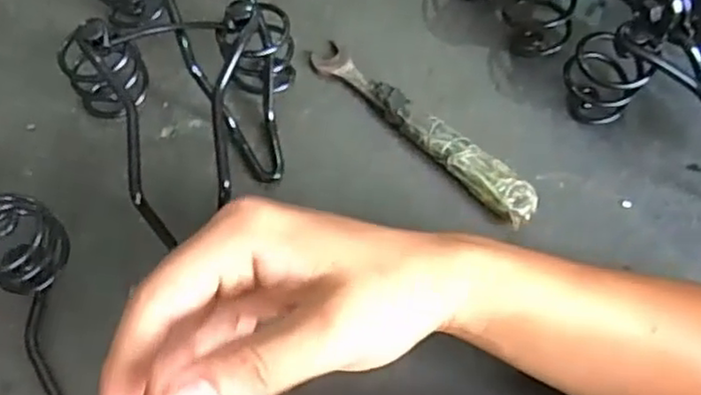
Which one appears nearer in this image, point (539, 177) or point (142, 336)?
point (142, 336)

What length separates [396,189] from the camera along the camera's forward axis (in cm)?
40.8

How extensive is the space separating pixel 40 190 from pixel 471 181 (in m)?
0.25

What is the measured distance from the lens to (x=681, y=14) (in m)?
0.37

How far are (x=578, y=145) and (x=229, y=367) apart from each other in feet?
0.92

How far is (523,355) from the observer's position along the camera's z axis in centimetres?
30.0

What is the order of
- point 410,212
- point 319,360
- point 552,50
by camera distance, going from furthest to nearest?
point 552,50 → point 410,212 → point 319,360

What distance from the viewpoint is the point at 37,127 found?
0.43 metres

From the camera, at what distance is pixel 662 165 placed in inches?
16.58

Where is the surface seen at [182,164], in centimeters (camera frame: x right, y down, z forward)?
(-10.2, -2.0, 42.5)

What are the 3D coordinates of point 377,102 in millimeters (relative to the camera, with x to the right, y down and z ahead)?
(17, -58, 428)

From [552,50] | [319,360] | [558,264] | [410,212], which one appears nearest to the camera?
[319,360]

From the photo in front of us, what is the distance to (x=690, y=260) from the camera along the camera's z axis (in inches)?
15.41

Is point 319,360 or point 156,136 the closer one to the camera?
point 319,360

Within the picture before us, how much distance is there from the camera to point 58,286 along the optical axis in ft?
1.25

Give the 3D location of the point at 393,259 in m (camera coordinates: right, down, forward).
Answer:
(0.016, 0.023, 0.263)

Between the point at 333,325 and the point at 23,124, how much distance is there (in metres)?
0.29

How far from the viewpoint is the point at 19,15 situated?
46.6cm

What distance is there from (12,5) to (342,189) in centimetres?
26.1

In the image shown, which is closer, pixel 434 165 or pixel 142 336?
pixel 142 336

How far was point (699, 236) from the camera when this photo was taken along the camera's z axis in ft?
1.31

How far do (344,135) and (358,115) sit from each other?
1.6cm
